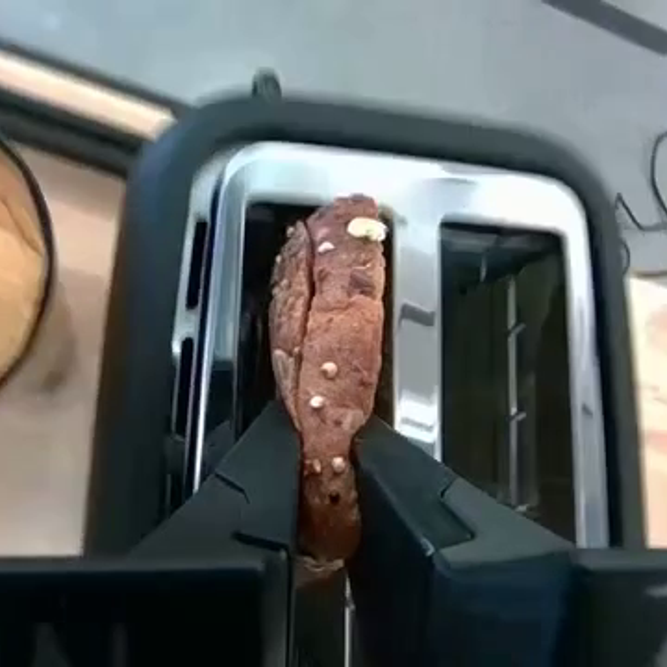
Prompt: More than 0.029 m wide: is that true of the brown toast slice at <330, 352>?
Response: No

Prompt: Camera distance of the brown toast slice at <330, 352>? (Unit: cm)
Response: ~10.0 cm

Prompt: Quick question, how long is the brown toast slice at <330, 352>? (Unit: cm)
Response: ~6.7 cm

